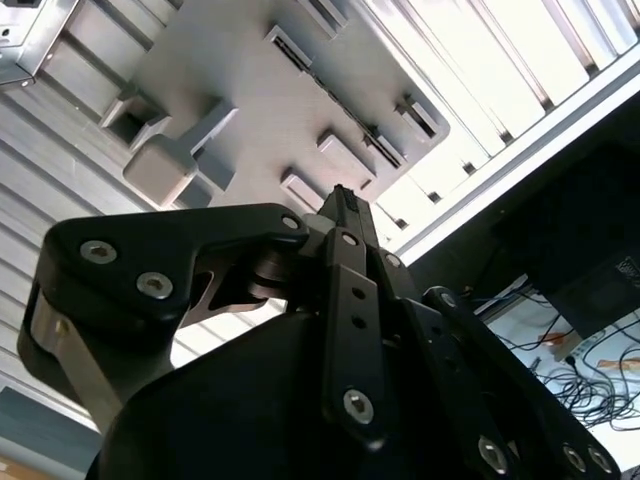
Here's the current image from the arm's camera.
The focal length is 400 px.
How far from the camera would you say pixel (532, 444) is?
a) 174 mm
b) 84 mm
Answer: b)
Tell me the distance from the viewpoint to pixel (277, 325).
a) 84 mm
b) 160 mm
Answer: a)
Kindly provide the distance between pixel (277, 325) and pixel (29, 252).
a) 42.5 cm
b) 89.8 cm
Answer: a)
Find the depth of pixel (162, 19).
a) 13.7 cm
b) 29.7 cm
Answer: b)
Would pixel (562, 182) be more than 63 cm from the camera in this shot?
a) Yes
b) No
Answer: a)
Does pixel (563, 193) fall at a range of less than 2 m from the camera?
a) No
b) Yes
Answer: b)
